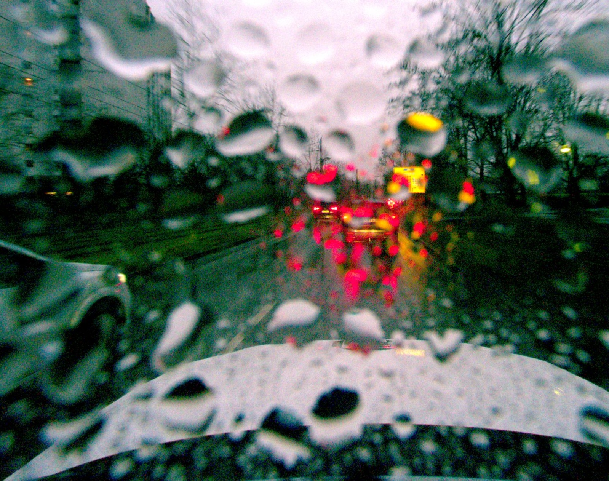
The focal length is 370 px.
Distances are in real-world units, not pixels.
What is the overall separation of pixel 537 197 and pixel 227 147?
34.9 m

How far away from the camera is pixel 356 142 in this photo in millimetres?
40862

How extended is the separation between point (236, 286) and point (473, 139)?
29622 mm

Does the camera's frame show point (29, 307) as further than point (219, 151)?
No

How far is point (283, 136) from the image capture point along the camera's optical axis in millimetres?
23491

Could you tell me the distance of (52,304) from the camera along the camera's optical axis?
3.34 m

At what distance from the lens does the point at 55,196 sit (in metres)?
37.9

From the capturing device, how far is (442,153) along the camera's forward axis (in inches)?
1522

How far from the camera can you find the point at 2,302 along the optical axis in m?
2.99

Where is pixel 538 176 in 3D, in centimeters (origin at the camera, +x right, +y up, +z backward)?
(3071, 808, -4407)

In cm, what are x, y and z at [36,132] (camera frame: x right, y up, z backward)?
(-4496, 1855, -6854)

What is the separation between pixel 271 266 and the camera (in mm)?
9104

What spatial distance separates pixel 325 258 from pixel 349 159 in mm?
32079

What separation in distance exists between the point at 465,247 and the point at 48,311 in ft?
30.8

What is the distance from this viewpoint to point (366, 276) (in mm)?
10959

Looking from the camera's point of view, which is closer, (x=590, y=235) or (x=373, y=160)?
(x=590, y=235)

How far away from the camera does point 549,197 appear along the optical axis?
38681 mm

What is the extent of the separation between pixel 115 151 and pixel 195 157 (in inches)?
1235

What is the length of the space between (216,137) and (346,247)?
96.5 ft

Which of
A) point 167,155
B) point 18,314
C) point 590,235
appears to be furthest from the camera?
point 167,155

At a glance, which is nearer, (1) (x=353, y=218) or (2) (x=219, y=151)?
(1) (x=353, y=218)

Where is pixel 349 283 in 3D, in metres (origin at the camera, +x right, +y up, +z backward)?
(1.39, -1.24, -11.06)

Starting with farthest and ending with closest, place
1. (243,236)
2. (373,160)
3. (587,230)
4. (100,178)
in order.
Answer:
(100,178) → (373,160) → (243,236) → (587,230)
